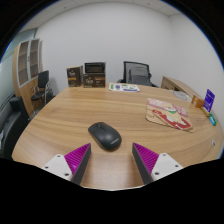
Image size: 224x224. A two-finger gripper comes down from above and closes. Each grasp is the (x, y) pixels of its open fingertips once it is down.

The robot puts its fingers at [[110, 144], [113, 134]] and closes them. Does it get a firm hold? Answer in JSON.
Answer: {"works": false, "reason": "too_narrow"}

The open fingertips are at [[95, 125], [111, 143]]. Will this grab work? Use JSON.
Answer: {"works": false, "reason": "finger_hits_object"}

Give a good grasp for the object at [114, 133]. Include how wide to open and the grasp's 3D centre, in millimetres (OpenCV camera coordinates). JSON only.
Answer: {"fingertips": [[98, 149], [123, 137]], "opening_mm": 81, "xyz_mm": [-1, 85, 224]}

